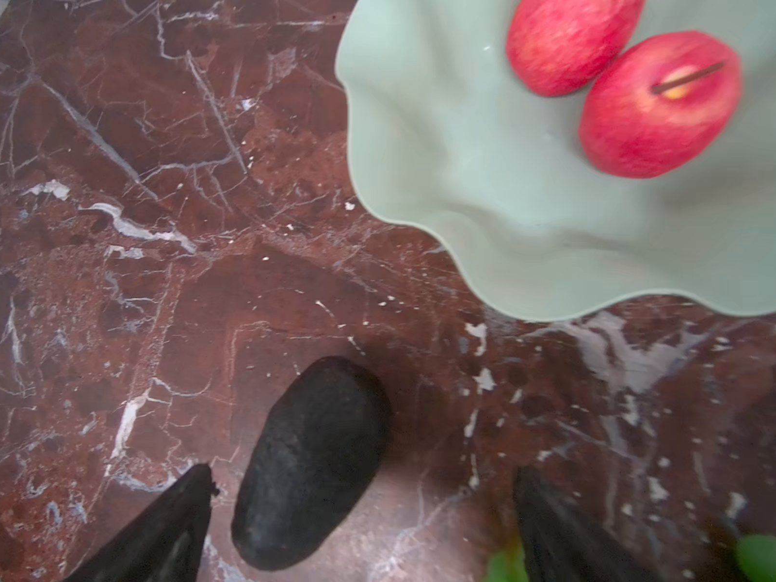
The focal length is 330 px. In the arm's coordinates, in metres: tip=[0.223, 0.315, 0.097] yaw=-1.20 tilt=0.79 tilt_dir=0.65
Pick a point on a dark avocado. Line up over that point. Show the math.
Dark avocado: pixel (323, 439)
Spot straight below the gripper: (386, 450)
Error right in the image ≈ -0.023 m
Error up in the image ≈ 0.005 m
Image right, in the arm's axes = (cos(yaw), sin(yaw)) = (cos(-1.20), sin(-1.20)) = (0.362, -0.932)
Image up, in the arm's axes = (-sin(yaw), cos(yaw)) = (0.932, 0.362)
Move = error right × image right + error up × image up = -0.023 × (0.362, -0.932) + 0.005 × (0.932, 0.362) = (-0.004, 0.023) m
Target = tip + move = (0.223, 0.315) + (-0.004, 0.023) = (0.219, 0.338) m
Distance to move = √((-0.004)² + 0.023²) = 0.023 m
Lined up to begin with (within 0.02 m)? 0.023 ≥ 0.02, so no
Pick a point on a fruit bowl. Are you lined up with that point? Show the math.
Fruit bowl: pixel (562, 239)
Spot straight below the gripper: (386, 450)
Error right in the image ≈ 0.091 m
Error up in the image ≈ 0.094 m
Image right, in the arm's axes = (cos(yaw), sin(yaw)) = (cos(-1.20), sin(-1.20)) = (0.362, -0.932)
Image up, in the arm's axes = (-sin(yaw), cos(yaw)) = (0.932, 0.362)
Move = error right × image right + error up × image up = 0.091 × (0.362, -0.932) + 0.094 × (0.932, 0.362) = (0.121, -0.051) m
Target = tip + move = (0.223, 0.315) + (0.121, -0.051) = (0.344, 0.264) m
Distance to move = √(0.121² + (-0.051)²) = 0.131 m
Lined up (within 0.02 m)? 0.131 ≥ 0.02, so no
